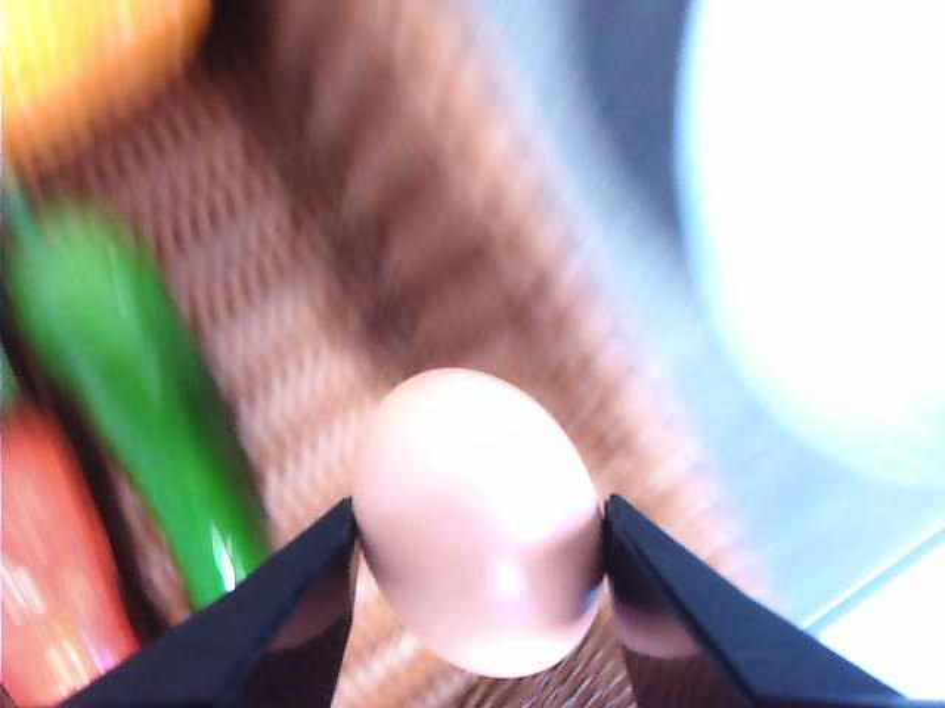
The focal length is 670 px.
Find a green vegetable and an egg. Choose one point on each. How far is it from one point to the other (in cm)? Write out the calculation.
Green vegetable: at (90, 301), depth ≈ 16.9 cm
Egg: at (477, 512), depth ≈ 10.9 cm
Difference in the image plane ≈ 10.6 cm
Depth difference = 16.9 − 10.9 = 6.0 cm
Straight-line distance = √(difference in the image plane² + depth difference²) = √(10.6² + 6.0²) = 12.2 cm
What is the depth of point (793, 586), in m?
0.257
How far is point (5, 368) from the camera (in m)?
0.169
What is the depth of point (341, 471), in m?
0.211
